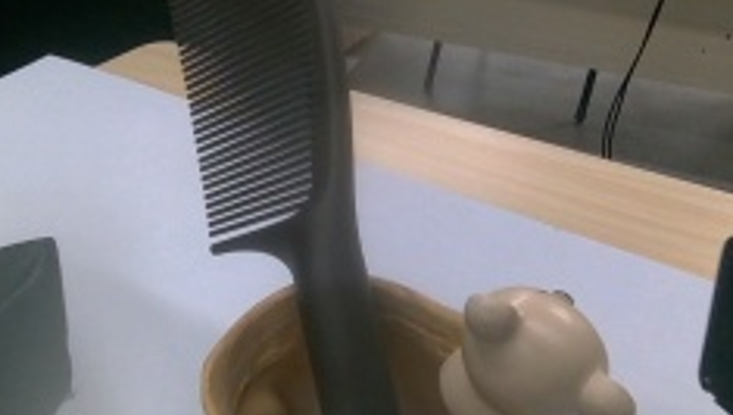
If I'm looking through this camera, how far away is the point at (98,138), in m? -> 0.397 m
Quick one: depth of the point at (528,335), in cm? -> 12.7 cm
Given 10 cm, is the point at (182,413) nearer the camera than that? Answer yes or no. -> no
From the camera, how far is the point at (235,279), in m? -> 0.290 m
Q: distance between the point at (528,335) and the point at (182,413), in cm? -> 15.2 cm
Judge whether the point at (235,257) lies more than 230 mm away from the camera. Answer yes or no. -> yes
